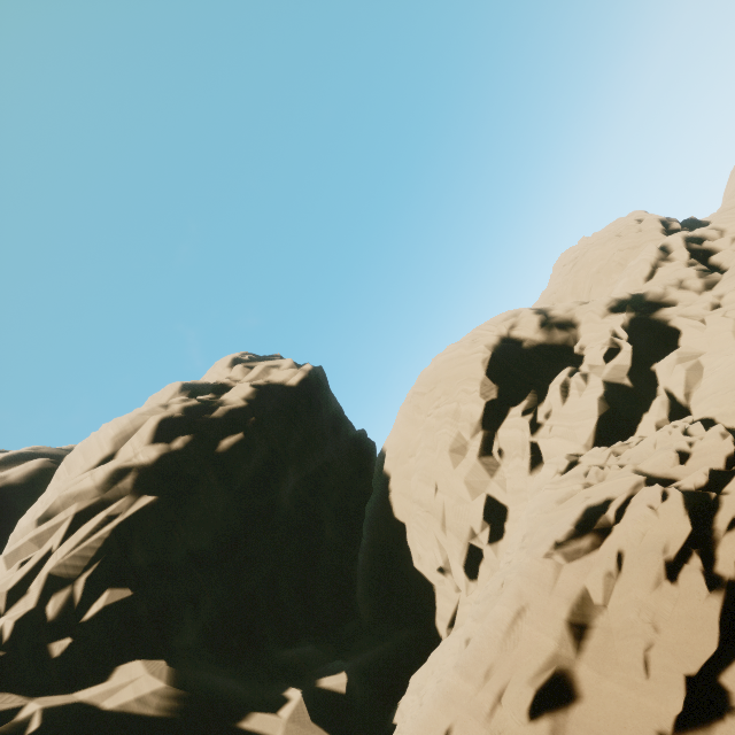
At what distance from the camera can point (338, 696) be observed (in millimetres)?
13703

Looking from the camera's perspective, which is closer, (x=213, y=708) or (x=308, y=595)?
(x=213, y=708)

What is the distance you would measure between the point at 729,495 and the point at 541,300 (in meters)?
42.2

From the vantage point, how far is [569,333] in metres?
22.6

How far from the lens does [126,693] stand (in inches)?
521

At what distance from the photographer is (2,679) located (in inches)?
561

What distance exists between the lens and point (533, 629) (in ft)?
27.8

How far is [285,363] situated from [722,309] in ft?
112

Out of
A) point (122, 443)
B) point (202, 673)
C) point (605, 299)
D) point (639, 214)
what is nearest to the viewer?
point (202, 673)

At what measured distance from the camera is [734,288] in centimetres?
2089

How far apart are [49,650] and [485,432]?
2053 centimetres

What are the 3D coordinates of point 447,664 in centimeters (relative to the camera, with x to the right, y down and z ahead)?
(244, 909, 1125)

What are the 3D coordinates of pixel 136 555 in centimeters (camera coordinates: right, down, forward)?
(-1216, 987, 1931)

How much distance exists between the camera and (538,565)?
9.47 m

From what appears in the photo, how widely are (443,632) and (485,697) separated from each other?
9503 millimetres

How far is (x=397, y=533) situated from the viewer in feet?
68.0

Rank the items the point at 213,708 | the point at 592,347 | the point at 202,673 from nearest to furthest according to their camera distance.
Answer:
the point at 213,708
the point at 202,673
the point at 592,347

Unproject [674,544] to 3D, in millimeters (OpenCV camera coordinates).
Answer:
(6462, 3732, 7730)

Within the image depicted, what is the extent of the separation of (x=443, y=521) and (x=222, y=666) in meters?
11.9

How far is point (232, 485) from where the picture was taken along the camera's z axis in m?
24.7

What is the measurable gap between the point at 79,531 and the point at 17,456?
2526 centimetres

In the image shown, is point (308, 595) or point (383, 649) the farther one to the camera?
point (308, 595)

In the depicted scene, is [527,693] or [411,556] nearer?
[527,693]
